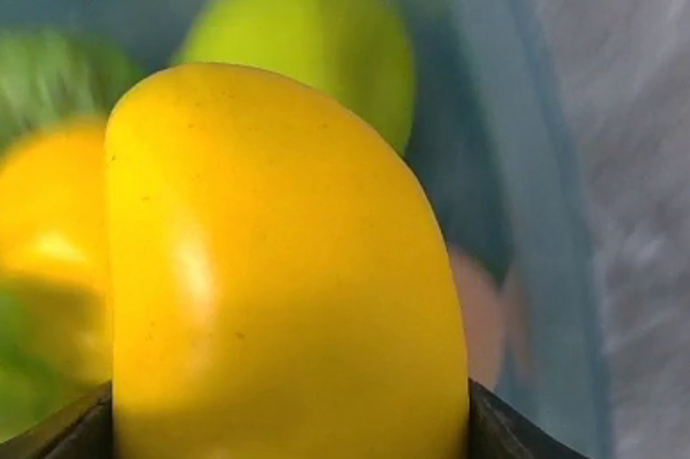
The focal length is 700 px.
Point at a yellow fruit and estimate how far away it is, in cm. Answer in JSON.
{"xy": [271, 331], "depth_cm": 10.5}
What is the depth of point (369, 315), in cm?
10.9
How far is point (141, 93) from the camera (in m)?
0.12
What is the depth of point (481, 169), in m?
0.24
